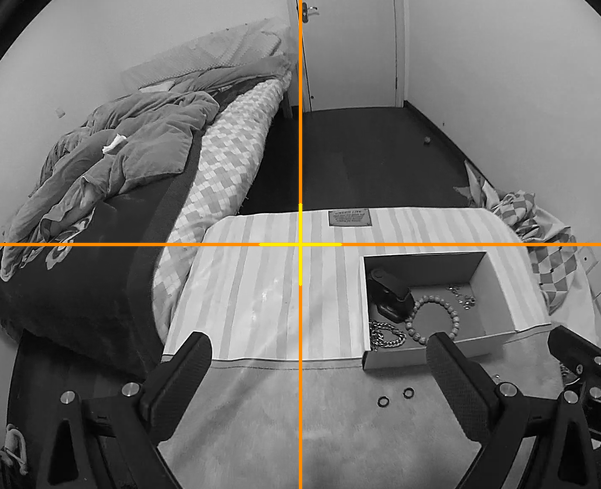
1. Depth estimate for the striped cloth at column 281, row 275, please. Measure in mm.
393 mm.
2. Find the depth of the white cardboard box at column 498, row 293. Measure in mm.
250 mm.
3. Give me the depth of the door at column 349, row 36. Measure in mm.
1621 mm.
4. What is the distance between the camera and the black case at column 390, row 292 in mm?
295 mm.
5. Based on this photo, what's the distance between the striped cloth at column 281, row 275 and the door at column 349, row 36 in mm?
2187 mm.
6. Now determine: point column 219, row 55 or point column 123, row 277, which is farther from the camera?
Point column 219, row 55.
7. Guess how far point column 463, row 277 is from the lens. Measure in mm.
322 mm.
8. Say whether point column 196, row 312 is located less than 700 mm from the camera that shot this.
Yes.
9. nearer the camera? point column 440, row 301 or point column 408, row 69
Point column 440, row 301.
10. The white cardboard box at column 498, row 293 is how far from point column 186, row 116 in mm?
895 mm.
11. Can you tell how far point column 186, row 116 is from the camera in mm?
707 mm.
